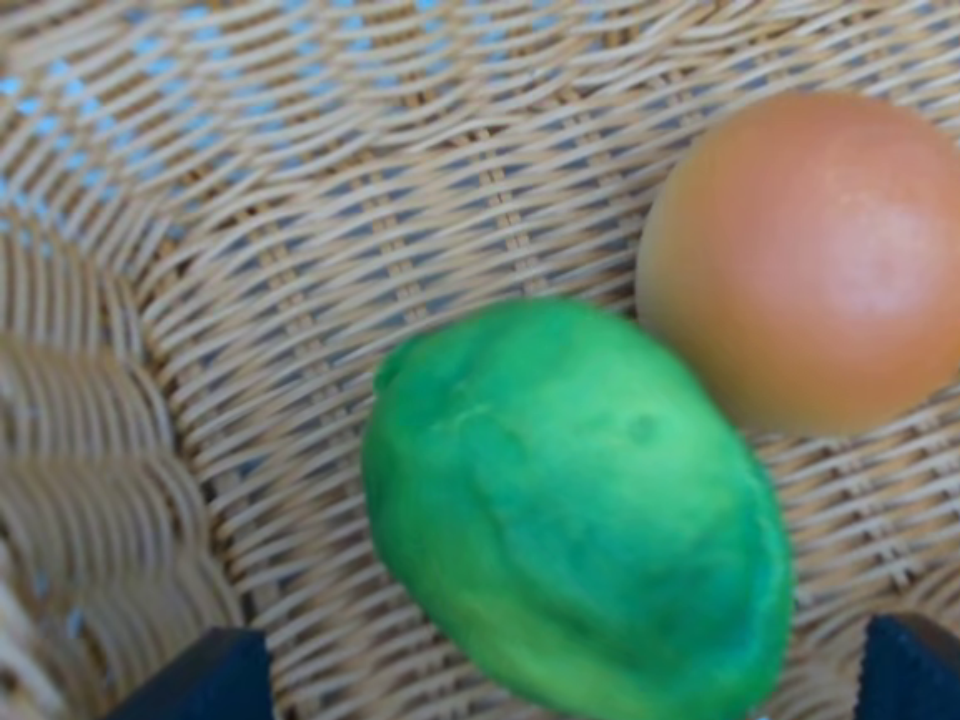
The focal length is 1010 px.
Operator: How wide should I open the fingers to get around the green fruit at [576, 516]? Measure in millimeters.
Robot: 54 mm
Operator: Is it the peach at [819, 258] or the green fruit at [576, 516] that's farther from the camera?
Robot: the peach
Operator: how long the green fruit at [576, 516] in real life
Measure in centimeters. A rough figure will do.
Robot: 8 cm
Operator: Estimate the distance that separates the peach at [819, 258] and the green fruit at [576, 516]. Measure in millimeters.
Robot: 65 mm
